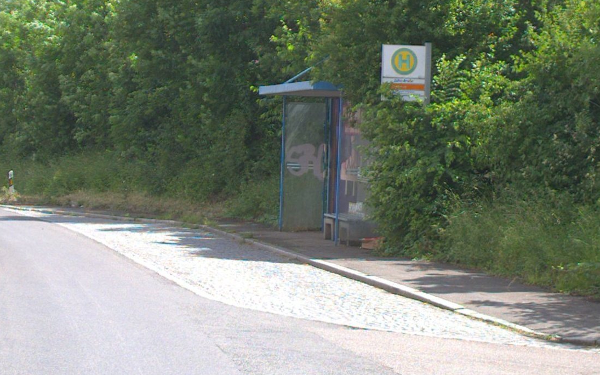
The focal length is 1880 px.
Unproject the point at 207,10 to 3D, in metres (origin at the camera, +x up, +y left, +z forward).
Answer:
(4.46, 2.33, 47.55)

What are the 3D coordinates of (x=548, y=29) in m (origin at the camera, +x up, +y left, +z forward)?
(2.53, -4.00, 30.38)

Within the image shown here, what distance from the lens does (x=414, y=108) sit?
101ft

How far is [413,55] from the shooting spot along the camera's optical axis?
1205 inches

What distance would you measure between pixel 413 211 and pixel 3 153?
49029mm

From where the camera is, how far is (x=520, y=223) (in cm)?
2768

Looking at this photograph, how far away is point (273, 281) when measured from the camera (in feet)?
81.9

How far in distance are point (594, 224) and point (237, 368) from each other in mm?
12660

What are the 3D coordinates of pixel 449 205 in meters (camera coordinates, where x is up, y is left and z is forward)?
(-0.28, -2.36, 29.79)

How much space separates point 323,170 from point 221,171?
37.4ft

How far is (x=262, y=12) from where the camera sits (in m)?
45.8

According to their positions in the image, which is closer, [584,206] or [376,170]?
[584,206]

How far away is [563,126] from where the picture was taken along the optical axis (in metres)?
28.4

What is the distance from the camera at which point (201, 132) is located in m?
54.1

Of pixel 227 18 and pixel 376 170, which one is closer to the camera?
pixel 376 170

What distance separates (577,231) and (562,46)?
3038mm

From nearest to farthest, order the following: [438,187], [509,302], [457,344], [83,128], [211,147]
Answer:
[457,344], [509,302], [438,187], [211,147], [83,128]

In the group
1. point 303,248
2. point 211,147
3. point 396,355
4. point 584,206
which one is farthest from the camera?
point 211,147

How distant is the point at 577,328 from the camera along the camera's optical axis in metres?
19.8

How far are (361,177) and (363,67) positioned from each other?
179 inches

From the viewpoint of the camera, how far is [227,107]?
154 feet

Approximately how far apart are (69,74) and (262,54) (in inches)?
804

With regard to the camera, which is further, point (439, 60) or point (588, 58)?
point (439, 60)
